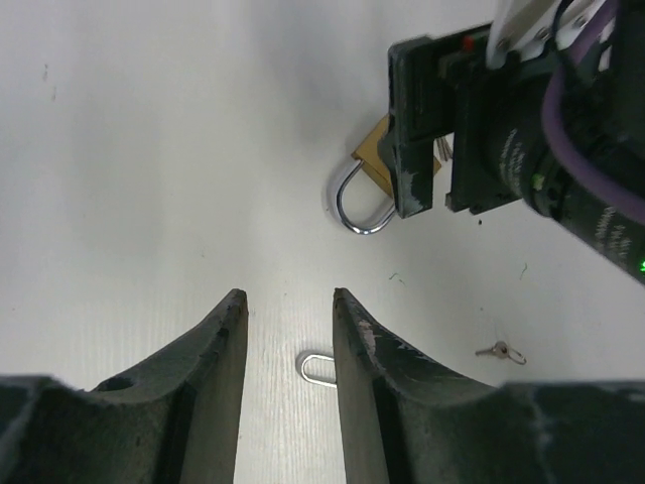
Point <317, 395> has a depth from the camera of 35.2 cm.
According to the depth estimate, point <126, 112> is 31.5 cm from the camera.
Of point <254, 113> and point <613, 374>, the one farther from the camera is point <613, 374>.
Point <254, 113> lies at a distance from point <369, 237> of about 14.0 cm.
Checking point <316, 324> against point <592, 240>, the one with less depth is point <592, 240>.
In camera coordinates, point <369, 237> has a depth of 37.4 cm.
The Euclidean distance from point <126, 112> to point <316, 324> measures 22.0 cm.
